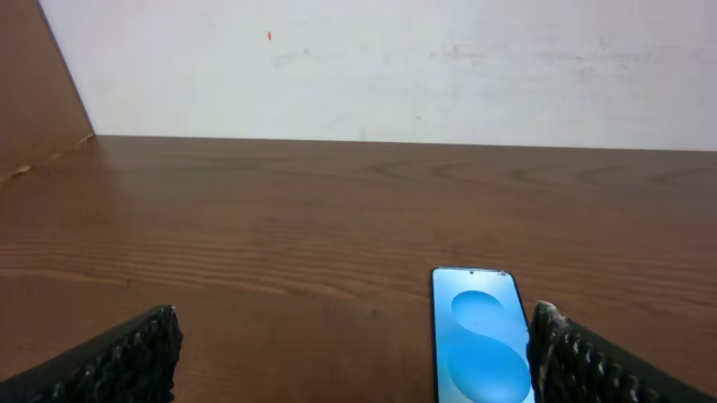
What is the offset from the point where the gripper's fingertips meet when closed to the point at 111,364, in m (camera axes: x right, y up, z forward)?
(-0.047, 0.002, -0.026)

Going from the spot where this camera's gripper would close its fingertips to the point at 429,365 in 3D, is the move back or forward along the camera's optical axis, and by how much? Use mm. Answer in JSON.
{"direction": "forward", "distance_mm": 168}

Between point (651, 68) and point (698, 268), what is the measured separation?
0.320m

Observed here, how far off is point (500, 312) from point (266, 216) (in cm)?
27.2

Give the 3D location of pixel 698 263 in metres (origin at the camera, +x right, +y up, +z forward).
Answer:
(0.329, -0.060, 0.352)

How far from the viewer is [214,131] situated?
63.1 centimetres

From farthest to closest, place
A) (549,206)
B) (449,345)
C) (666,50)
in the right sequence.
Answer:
(666,50) > (549,206) > (449,345)

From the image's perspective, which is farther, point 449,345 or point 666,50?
point 666,50

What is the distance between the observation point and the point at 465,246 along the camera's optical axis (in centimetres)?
37.8

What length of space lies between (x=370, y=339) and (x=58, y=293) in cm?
28.7

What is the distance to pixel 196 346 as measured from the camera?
0.279m

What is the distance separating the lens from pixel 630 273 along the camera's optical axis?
1.119 ft

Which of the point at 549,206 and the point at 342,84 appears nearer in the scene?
the point at 549,206

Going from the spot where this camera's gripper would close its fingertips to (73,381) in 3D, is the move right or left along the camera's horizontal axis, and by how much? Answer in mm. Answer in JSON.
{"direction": "left", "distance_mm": 48}

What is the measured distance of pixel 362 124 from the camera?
598 millimetres

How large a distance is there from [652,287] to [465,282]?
6.74 inches

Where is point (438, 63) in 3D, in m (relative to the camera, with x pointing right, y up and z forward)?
(0.114, 0.206, 0.538)

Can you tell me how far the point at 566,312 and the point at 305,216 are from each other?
27.9 cm

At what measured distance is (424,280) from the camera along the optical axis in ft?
1.106

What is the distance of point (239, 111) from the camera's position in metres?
0.607

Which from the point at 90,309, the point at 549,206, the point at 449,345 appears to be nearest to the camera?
the point at 449,345

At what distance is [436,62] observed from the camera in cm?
53.7

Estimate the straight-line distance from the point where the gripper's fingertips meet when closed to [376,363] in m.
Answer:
0.191

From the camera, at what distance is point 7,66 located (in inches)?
20.41

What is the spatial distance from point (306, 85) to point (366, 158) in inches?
5.97

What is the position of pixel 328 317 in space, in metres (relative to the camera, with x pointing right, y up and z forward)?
(-0.027, -0.096, 0.303)

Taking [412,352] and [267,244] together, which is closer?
[412,352]
